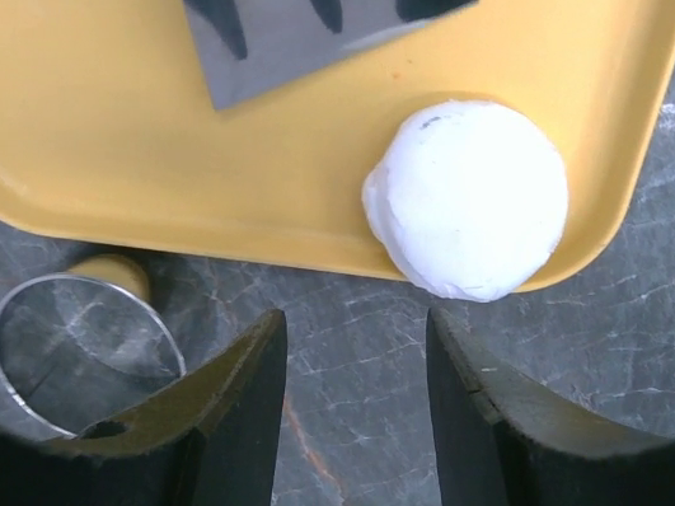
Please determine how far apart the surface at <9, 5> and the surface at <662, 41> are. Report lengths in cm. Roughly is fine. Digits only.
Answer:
19
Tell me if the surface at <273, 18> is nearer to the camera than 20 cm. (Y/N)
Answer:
Y
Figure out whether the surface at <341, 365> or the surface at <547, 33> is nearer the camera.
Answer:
surface at <547, 33>
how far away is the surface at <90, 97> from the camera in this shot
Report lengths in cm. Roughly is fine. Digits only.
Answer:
18
